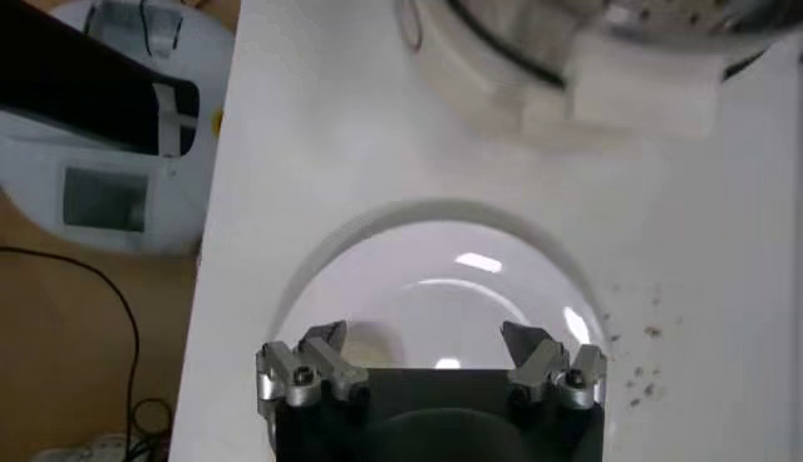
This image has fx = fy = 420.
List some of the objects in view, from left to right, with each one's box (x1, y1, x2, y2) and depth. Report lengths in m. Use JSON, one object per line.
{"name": "white robot base", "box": [0, 0, 233, 255], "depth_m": 0.882}
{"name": "white plate", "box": [279, 221, 605, 369], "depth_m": 0.389}

